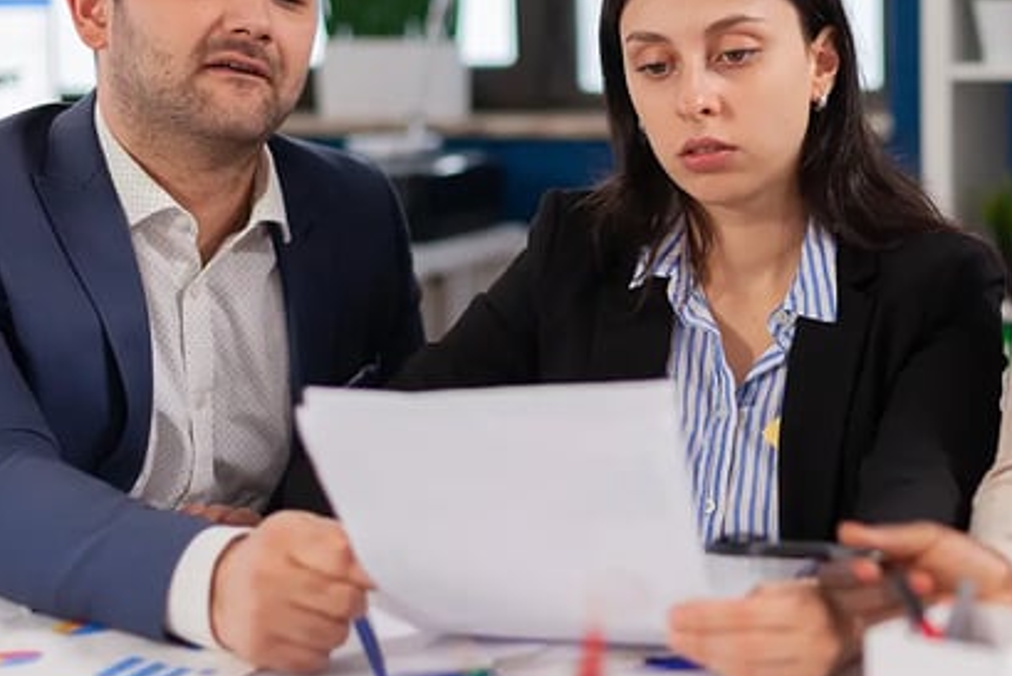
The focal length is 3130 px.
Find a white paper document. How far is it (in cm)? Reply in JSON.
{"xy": [518, 506], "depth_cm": 161.9}
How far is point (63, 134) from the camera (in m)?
2.196
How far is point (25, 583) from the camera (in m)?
1.824
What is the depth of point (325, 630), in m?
1.704
